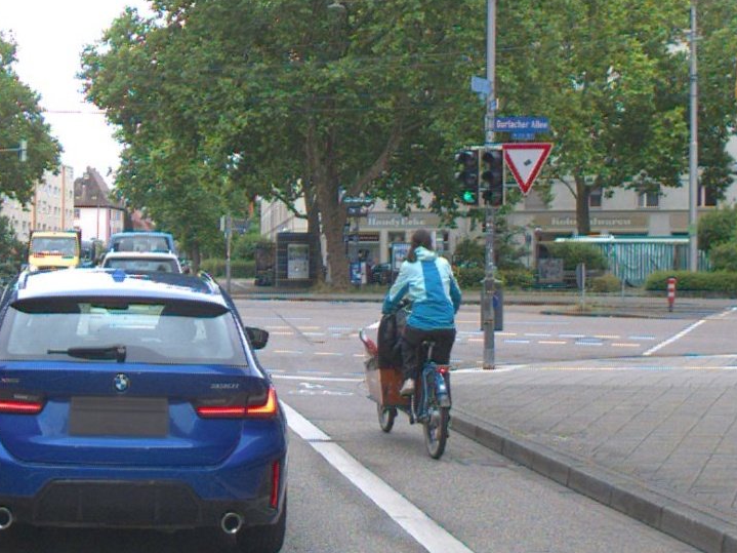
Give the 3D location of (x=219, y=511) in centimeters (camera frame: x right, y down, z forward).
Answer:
(-70, 106, 780)

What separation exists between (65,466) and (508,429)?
302 inches

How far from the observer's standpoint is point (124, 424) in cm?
775

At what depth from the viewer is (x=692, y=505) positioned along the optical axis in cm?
1027

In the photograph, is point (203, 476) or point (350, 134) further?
point (350, 134)

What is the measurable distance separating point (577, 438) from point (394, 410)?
190cm

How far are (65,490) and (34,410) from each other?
398 millimetres

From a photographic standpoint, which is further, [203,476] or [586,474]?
[586,474]

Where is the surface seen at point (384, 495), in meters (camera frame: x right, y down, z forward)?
(0.11, 1.41, 11.31)

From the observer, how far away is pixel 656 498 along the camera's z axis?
1077 centimetres

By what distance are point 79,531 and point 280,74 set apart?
5921cm

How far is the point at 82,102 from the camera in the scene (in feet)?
228

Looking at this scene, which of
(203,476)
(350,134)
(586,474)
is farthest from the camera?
(350,134)

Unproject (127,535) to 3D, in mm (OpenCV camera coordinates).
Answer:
(-1205, 1237, 8238)

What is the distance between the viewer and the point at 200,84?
65689mm

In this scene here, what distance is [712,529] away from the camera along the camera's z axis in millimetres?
9737

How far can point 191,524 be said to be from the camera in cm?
762

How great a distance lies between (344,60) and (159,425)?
71865 millimetres

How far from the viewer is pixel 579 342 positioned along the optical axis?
1239 inches

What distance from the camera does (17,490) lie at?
7.71m

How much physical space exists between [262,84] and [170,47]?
619 centimetres

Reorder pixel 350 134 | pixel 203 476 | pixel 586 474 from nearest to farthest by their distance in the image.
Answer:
pixel 203 476
pixel 586 474
pixel 350 134
